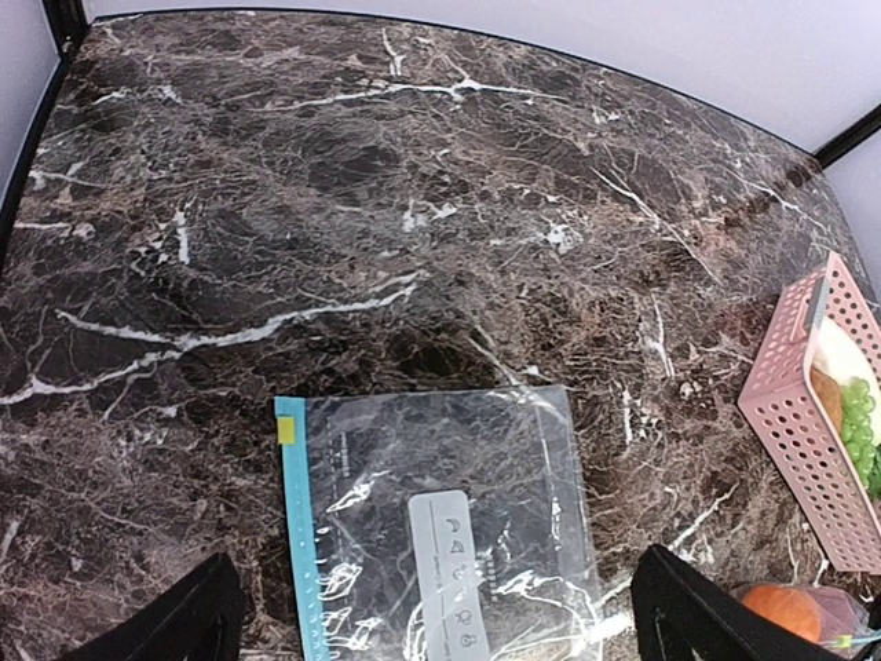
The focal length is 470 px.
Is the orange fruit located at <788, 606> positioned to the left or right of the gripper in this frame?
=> right
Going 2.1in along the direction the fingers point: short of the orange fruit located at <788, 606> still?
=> Yes.
